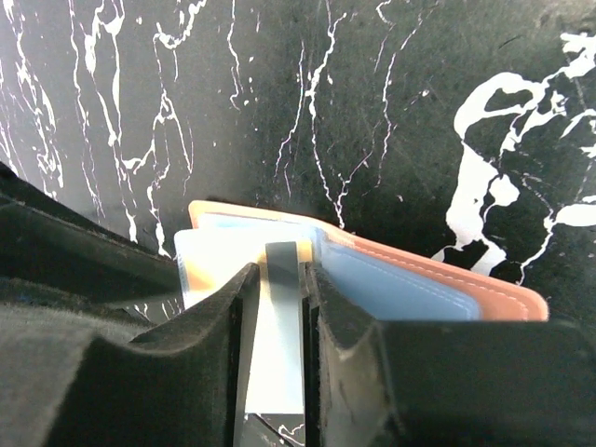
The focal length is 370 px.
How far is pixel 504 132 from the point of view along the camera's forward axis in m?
0.097

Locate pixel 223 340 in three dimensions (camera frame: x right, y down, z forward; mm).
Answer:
(-19, 29, 93)

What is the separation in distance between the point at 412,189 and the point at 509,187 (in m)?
0.028

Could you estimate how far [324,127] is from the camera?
0.131 metres

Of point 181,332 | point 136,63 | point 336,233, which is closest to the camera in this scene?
point 181,332

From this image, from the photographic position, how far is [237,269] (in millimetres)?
129

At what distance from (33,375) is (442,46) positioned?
0.366 feet

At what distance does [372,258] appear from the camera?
0.425 feet

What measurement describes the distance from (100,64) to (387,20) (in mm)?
174

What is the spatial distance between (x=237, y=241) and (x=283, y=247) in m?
0.019

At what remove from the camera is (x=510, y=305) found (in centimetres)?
10.9

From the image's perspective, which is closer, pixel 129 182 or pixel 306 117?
pixel 306 117

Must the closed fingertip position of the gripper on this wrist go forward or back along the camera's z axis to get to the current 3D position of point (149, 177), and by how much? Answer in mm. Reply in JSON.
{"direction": "forward", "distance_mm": 64}

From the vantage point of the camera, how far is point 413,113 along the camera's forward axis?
4.34 inches

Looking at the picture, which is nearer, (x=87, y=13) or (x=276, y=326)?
(x=276, y=326)

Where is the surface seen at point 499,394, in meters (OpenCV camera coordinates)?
(0.017, 0.014, 0.030)

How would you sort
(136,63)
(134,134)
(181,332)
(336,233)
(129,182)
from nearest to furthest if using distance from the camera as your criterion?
(181,332), (336,233), (136,63), (134,134), (129,182)

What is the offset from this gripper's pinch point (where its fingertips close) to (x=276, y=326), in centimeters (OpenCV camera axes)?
(-0.1, 2.5, 0.4)

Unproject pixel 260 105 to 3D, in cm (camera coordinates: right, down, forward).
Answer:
(-1.5, -4.8, 14.5)

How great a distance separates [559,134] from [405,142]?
1.57 inches

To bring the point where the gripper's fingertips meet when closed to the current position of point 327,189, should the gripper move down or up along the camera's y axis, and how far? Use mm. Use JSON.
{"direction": "up", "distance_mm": 31}

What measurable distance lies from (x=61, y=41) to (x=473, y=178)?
0.250 metres

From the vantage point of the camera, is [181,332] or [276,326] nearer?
[181,332]

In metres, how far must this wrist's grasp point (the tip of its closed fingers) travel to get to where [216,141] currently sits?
0.066

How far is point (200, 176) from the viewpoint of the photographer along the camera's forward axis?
0.184 m

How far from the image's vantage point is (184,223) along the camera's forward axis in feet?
0.677

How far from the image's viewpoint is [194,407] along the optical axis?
2.59 inches
